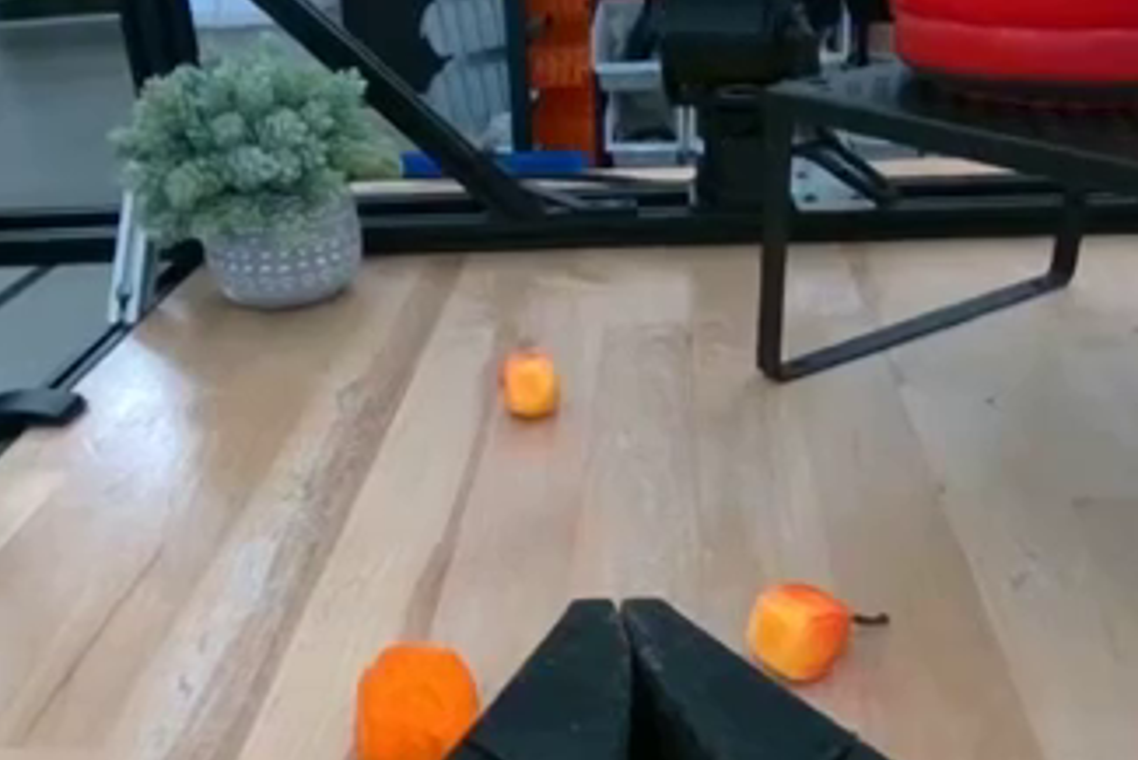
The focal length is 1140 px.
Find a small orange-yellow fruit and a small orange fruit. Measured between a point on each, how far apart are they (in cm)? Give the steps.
Small orange-yellow fruit: pixel (414, 702), depth ≈ 31.8 cm
Small orange fruit: pixel (803, 621), depth ≈ 34.5 cm
Difference in the image plane ≈ 11.8 cm
Depth difference = 34.5 - 31.8 = 2.7 cm
Distance = sqrt(difference in the image plane^2 + depth difference^2) = sqrt(11.8^2 + 2.7^2) = 12.1 cm
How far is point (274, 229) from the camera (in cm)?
62.6
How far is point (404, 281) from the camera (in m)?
0.70
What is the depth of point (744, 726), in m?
0.08
